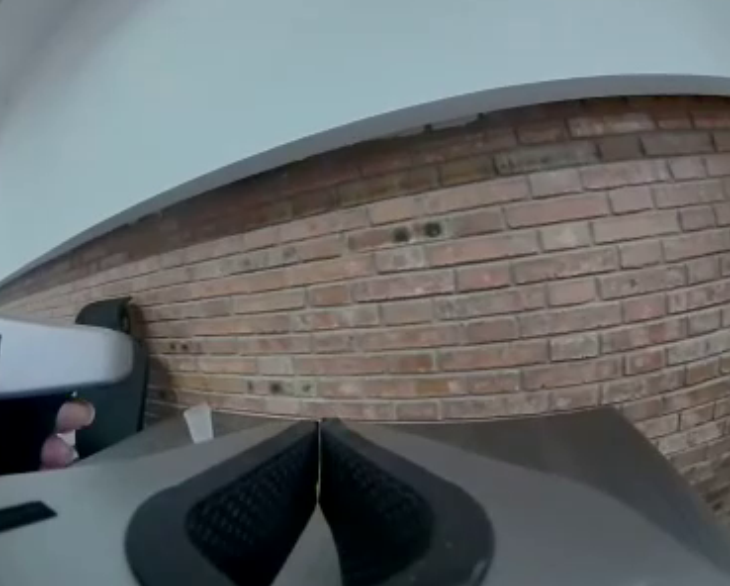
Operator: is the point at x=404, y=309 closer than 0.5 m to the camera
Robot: no
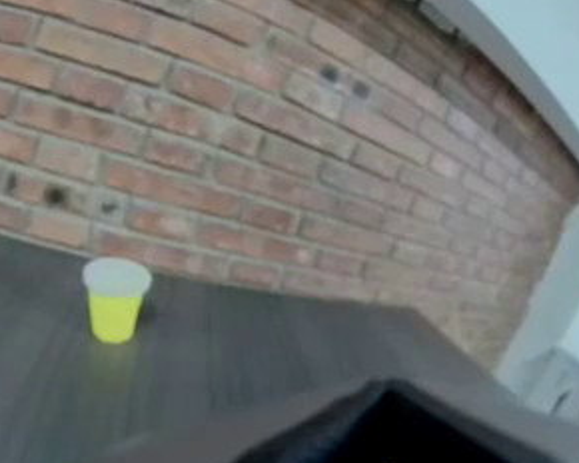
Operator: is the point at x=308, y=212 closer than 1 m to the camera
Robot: yes
